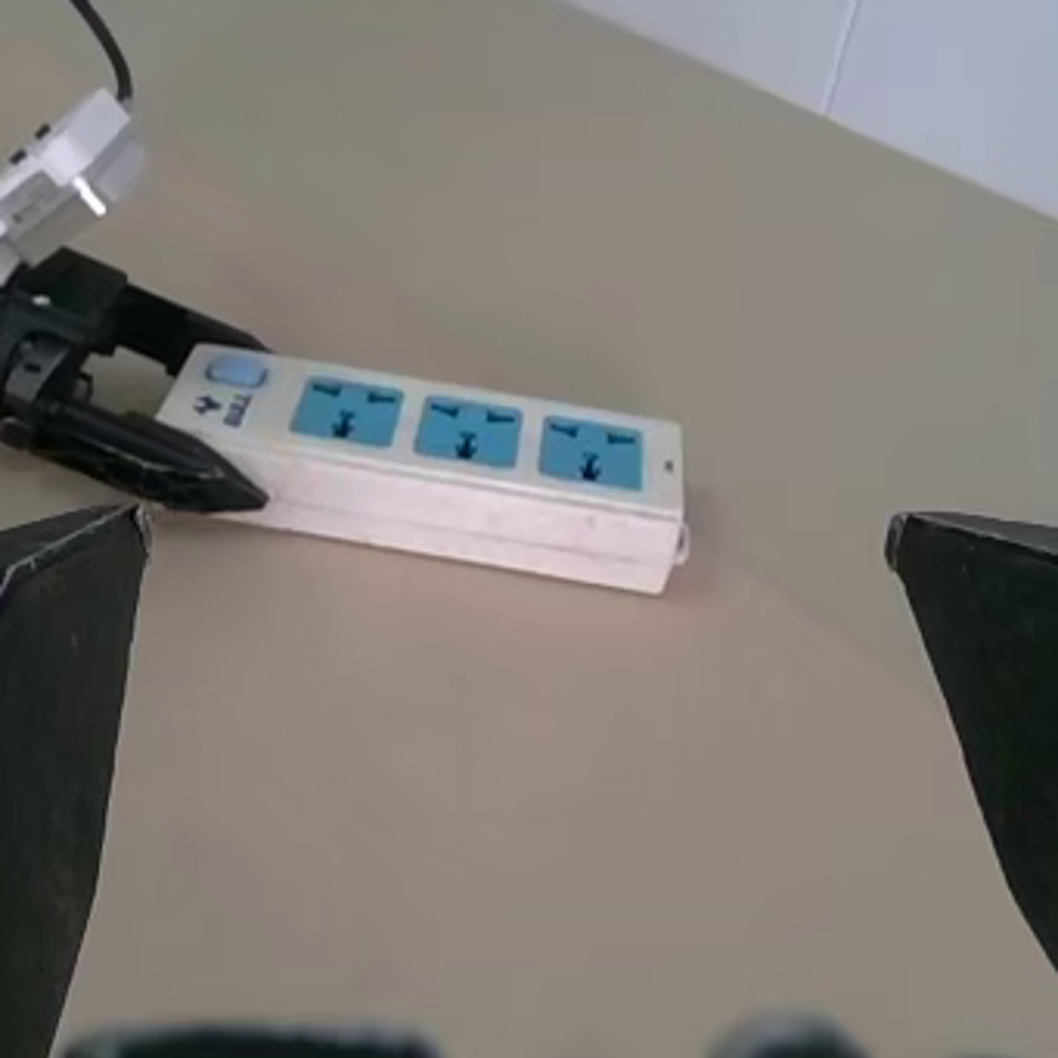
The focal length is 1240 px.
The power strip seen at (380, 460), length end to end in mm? 170 mm.
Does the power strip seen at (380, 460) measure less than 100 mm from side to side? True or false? True.
